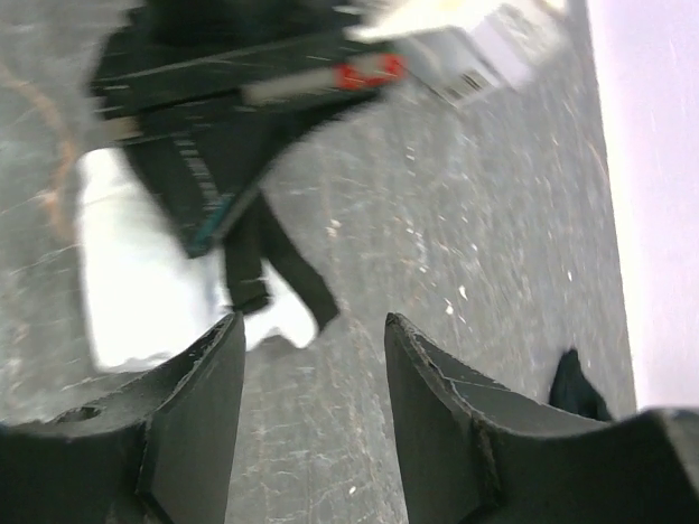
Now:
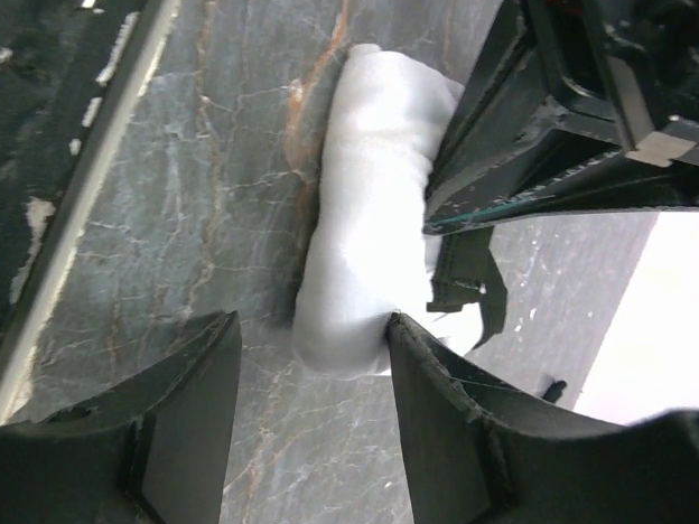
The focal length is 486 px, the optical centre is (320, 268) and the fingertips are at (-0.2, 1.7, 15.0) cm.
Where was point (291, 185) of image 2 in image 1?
[76, 255]
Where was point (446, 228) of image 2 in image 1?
[208, 245]
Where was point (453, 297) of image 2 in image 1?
[243, 294]
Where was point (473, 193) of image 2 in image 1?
[192, 210]
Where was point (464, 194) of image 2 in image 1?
[188, 214]
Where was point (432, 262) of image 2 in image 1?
[223, 275]
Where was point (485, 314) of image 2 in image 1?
[305, 301]
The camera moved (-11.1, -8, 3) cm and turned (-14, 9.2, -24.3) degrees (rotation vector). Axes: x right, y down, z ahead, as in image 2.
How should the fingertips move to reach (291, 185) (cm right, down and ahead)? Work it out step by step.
Match in image 1: (76, 255)
Lens distortion: small
Corrected for the turn = (76, 255) rotated by (14, -9.2, 24.3) degrees = (10, -9)
Parallax in x = 10 - 291 = -281 px
Pixels from centre = 10 - 320 = -310 px
Depth = (focal length * move right - pixels from centre * move ahead) / parallax = (486 * (-11.1) - (-310) * 3) / (-281) = (-5394.6 - (-930)) / (-281) = -4464.6 / (-281) = 15.9 cm
Right of the camera = (x - centre x) * depth / focal length = (291 - 320) * 15.9 / 486 = -0.9 cm
Down from the camera = (y - centre y) * depth / focal length = (185 - 268) * 15.9 / 486 = -2.7 cm
From the fingertips = (right, down, depth) - fingertips = (-0.9, -2.7, 15.9) - (-0.2, 1.7, 15.0) = (-0.7, -4.4, 0.9) cm
Between the fingers? no
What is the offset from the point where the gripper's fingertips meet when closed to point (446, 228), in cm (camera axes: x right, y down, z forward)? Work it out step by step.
Match in image 1: (208, 245)
Lens distortion: small
Corrected for the turn = (208, 245) rotated by (14, -9.2, 24.3) degrees = (164, 54)
Parallax in x = 164 - 446 = -282 px
Pixels from centre = 164 - 320 = -156 px
Depth = (focal length * move right - pixels from centre * move ahead) / parallax = (486 * (-11.1) - (-156) * 3) / (-282) = (-5394.6 - (-468)) / (-282) = -4926.6 / (-282) = 17.5 cm
Right of the camera = (x - centre x) * depth / focal length = (446 - 320) * 17.5 / 486 = 4.5 cm
Down from the camera = (y - centre y) * depth / focal length = (228 - 268) * 17.5 / 486 = -1.4 cm
From the fingertips = (right, down, depth) - fingertips = (4.5, -1.4, 17.5) - (-0.2, 1.7, 15.0) = (4.7, -3.1, 2.5) cm
Between the fingers? no
